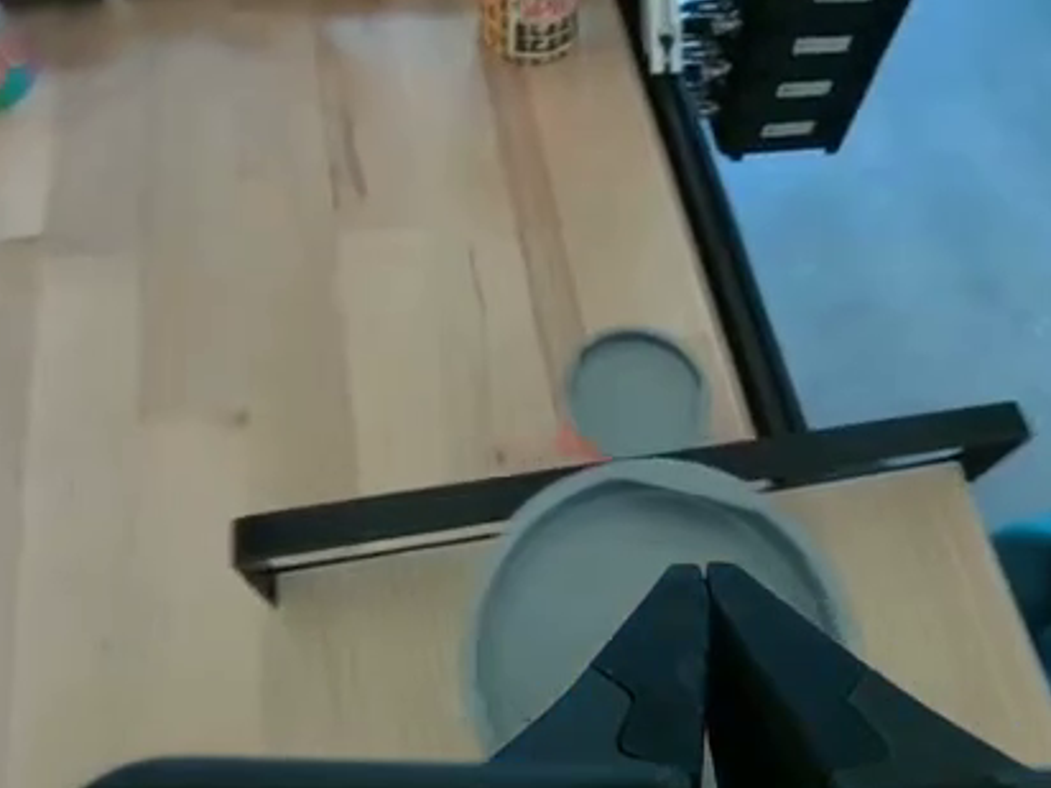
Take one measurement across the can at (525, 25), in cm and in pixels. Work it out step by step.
True span ≈ 5.7 cm
Edges: (483, 25), (577, 25)
Span in the image = 577 − 483 = 94 px
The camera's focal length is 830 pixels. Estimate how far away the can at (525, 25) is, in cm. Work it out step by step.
Depth = focal length × true span / span in the image = 830 × 5.7 / 94 = 50.3 cm
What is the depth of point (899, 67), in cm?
186.6
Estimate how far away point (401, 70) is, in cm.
49.4
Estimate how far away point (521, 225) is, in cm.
45.5
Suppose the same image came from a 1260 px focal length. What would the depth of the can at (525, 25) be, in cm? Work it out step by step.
Depth = focal length × true span / span in the image = 1260 × 5.7 / 94 = 76.4 cm
